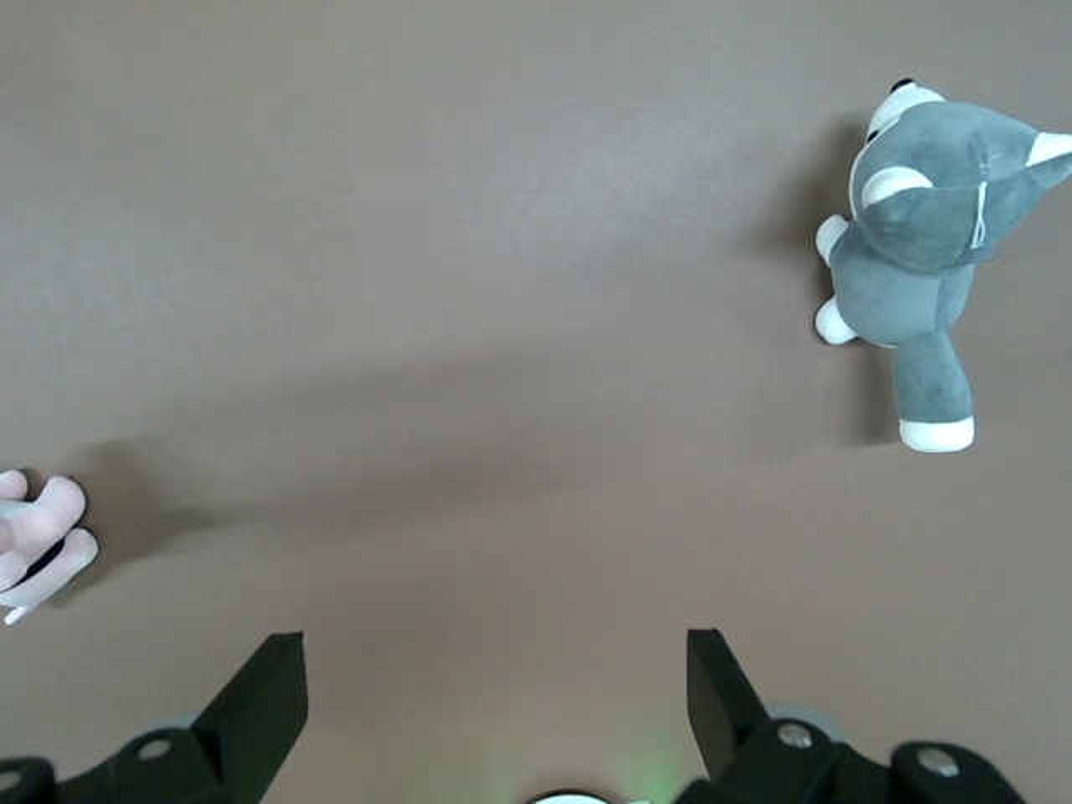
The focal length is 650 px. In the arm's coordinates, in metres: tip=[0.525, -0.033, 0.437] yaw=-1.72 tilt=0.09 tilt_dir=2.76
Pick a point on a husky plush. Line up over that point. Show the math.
Husky plush: at (947, 175)
Going straight down, the gripper lands at: (533, 371)
Error right in the picture: about 0.270 m
Error up in the picture: about 0.151 m
Picture right, in the arm's axes = (cos(yaw), sin(yaw)) = (cos(-1.72), sin(-1.72)) = (-0.149, -0.989)
Picture up, in the arm's axes = (-sin(yaw), cos(yaw)) = (0.989, -0.149)
Move = error right * picture right + error up * picture up = 0.270 * (-0.149, -0.989) + 0.151 * (0.989, -0.149) = (0.109, -0.290) m
Goal = tip + move = (0.525, -0.033) + (0.109, -0.290) = (0.634, -0.323) m
Distance to move = sqrt(0.109^2 + (-0.290)^2) = 0.310 m
Already lined up (within 0.02 m)? 0.310 >= 0.02, so no
